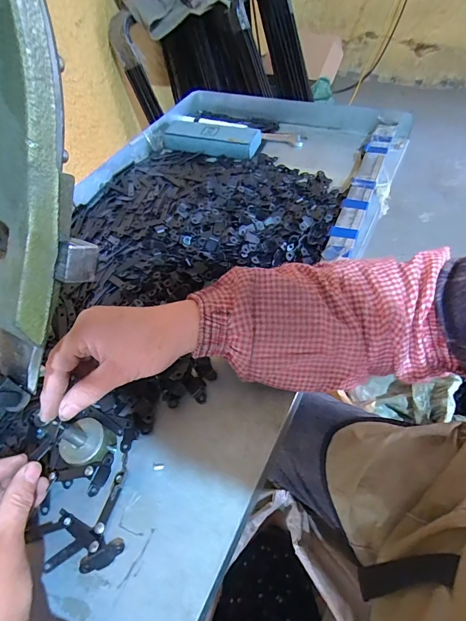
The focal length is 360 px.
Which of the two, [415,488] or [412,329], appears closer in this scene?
[412,329]

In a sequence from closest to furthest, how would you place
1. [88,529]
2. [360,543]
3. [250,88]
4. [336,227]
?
[88,529] → [336,227] → [360,543] → [250,88]

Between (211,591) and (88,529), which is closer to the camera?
(211,591)

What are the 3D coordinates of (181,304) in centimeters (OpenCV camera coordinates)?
(-4.3, -0.5, 30.1)

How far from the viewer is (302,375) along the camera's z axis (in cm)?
31.0

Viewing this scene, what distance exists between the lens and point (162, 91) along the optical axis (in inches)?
60.31

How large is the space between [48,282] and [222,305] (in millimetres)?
135

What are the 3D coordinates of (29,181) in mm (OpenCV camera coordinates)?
(-92, -58, 161)

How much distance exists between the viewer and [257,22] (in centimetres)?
140.8

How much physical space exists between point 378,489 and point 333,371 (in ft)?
0.805

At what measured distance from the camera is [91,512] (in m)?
0.295

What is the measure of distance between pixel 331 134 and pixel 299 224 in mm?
257

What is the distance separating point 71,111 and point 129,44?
30.8cm

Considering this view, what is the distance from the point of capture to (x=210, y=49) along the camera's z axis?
4.461ft

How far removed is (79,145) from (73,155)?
4.6 centimetres

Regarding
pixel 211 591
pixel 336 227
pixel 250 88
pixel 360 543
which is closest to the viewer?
pixel 211 591

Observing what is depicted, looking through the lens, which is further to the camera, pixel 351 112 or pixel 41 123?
pixel 351 112

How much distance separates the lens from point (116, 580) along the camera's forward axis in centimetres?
26.2

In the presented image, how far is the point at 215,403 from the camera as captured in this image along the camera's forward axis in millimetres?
337

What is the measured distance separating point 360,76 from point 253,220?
2.377 meters

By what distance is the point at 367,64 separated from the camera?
85.79 inches

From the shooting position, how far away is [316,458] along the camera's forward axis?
0.486 metres

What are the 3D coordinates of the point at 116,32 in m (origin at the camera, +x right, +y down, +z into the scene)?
(-0.393, -0.939, 1.199)
